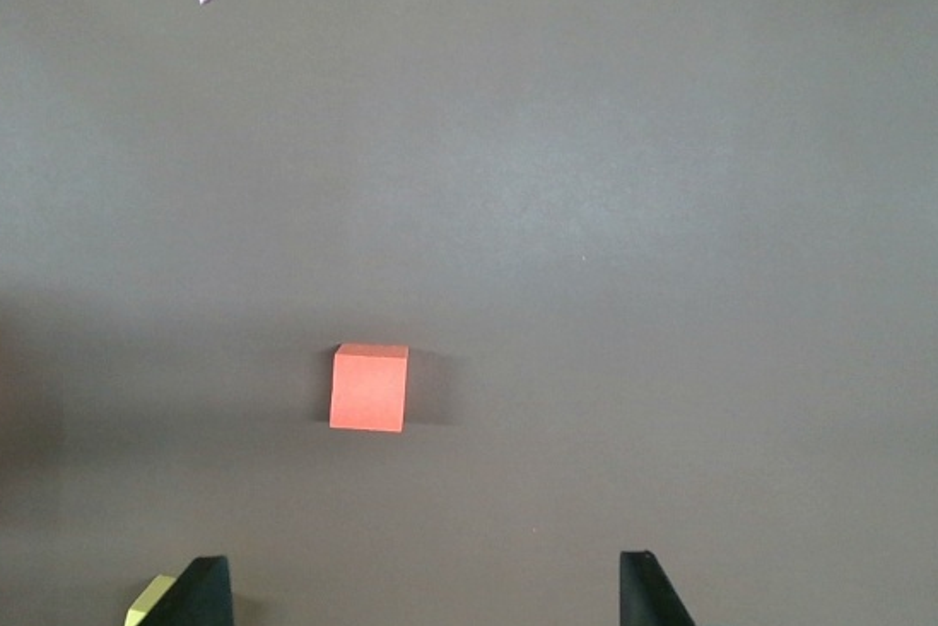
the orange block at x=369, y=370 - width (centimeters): 6
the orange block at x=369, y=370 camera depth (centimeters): 54
